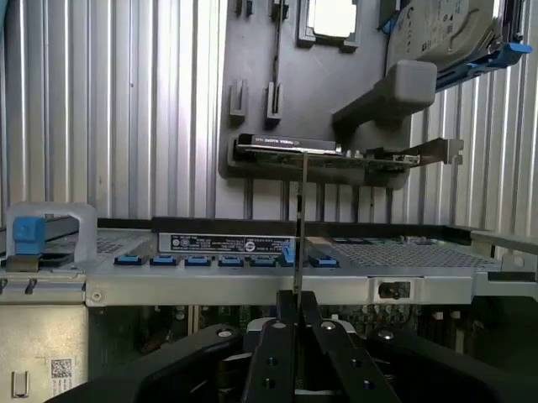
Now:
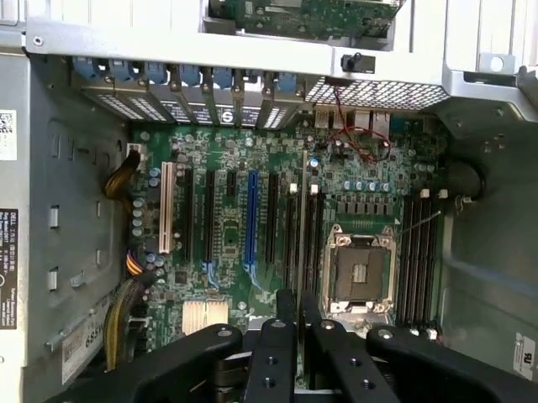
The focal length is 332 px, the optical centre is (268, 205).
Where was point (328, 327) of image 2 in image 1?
on the gripper
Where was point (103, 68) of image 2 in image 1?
hidden
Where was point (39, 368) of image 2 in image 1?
out of view
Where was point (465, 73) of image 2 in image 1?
[489, 273]
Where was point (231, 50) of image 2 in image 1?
hidden
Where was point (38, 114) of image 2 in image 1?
[93, 349]
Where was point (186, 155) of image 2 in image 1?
hidden
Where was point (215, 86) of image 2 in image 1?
hidden
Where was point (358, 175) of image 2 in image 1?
hidden
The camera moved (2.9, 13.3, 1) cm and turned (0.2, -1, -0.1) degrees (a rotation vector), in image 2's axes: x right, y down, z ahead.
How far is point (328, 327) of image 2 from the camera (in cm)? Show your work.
Same point in image 1: it moves with the camera, so can't triangulate
Depth by eye: about 10.9 cm
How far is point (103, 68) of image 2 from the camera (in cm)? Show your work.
Same point in image 1: hidden, so can't triangulate
Depth by eye: about 20.2 cm
